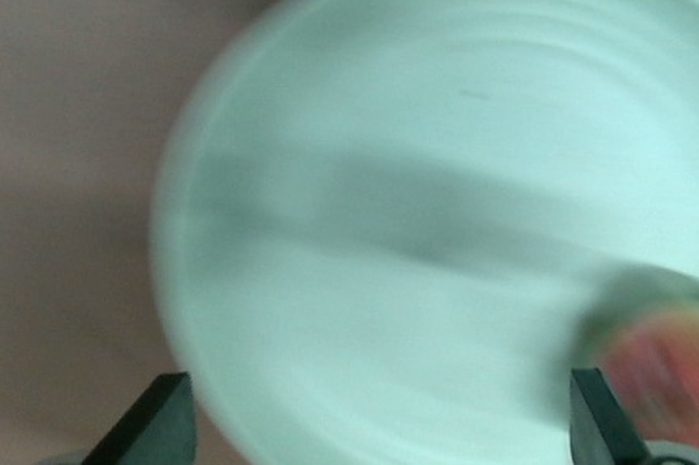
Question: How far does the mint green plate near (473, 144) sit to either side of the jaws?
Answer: 2.7 cm to the right.

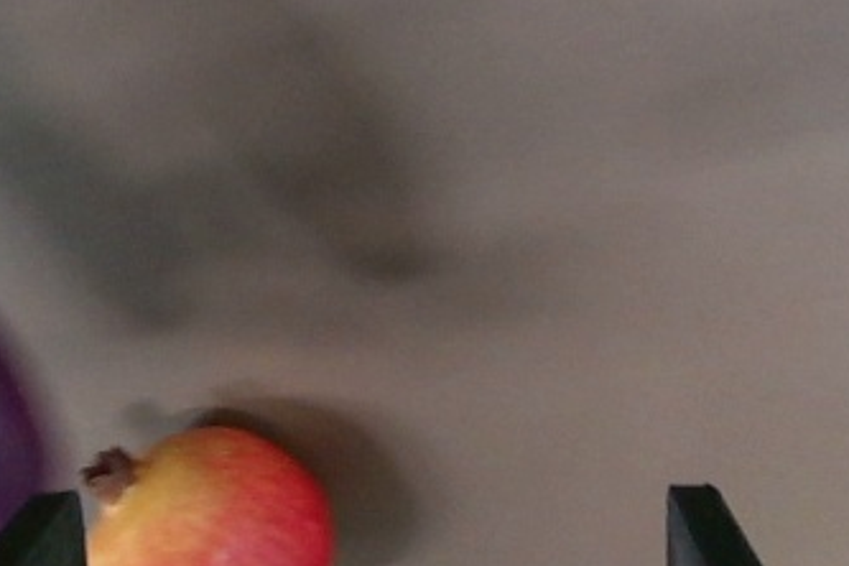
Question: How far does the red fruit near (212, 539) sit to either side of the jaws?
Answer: 5.3 cm to the left.

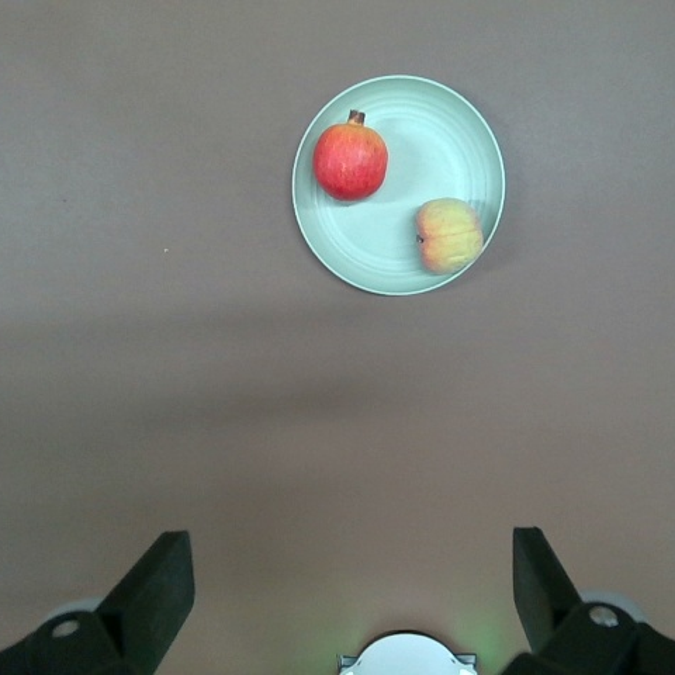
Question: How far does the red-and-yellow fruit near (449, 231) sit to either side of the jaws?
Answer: 7.4 cm to the right.

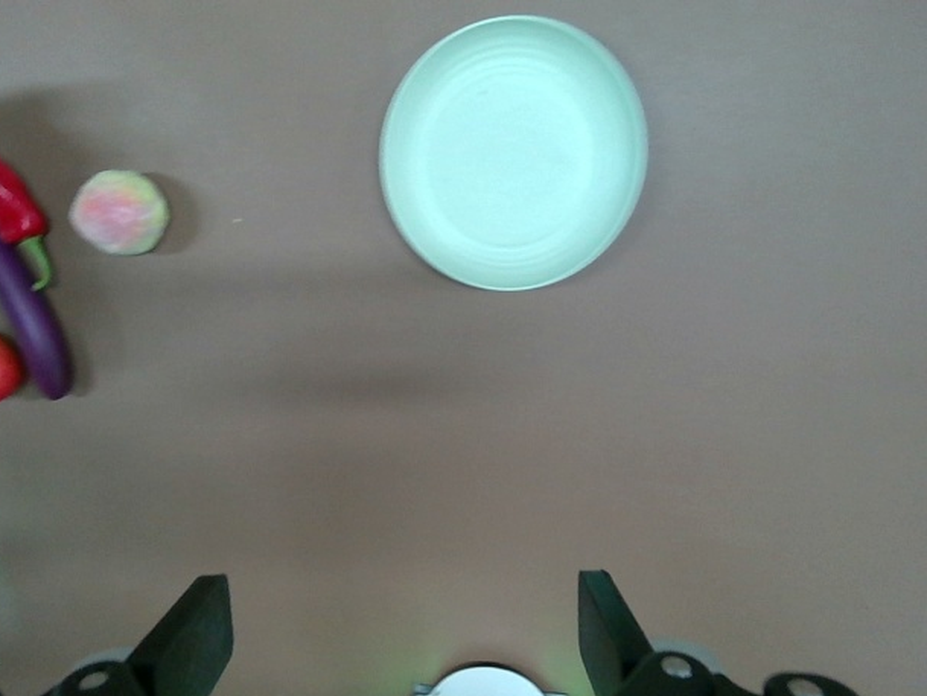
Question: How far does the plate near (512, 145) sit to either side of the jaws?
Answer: 7.4 cm to the right.

